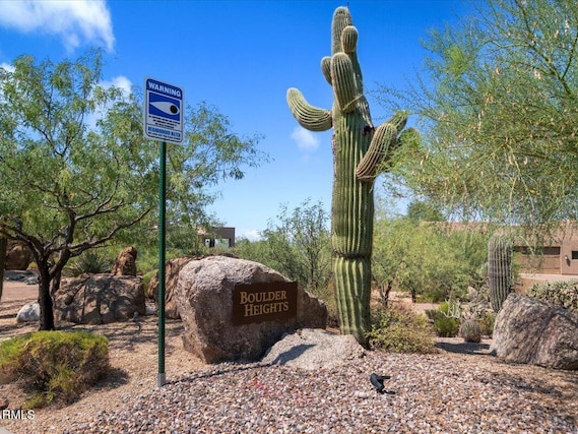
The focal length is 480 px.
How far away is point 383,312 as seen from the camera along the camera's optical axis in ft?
27.8

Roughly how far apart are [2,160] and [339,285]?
5612 mm

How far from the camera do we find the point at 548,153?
13.7 feet

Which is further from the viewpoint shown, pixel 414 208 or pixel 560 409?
pixel 414 208

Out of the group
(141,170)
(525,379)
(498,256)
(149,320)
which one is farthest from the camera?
(498,256)

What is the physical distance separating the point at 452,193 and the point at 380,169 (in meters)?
2.50

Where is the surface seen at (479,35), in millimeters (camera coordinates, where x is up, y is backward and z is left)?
(1810, -4741, -1901)

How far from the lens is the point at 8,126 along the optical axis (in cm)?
765

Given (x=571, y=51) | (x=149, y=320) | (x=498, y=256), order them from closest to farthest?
(x=571, y=51)
(x=149, y=320)
(x=498, y=256)

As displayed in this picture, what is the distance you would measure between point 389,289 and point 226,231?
3509cm

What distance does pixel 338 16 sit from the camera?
855 cm

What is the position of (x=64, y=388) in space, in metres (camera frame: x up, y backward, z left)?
(-1.95, -5.40, 2.56)

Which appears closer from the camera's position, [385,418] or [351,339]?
[385,418]

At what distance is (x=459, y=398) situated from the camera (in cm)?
481

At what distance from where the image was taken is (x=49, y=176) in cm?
734

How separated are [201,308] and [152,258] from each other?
56.9 feet

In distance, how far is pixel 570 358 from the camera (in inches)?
272

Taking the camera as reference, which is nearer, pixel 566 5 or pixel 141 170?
pixel 566 5

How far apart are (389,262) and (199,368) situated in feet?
36.4

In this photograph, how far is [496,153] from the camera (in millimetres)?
4217

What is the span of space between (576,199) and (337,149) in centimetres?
405

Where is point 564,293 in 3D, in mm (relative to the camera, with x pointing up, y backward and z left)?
(-1939, -12131, -7005)

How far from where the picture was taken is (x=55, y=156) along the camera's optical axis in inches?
310
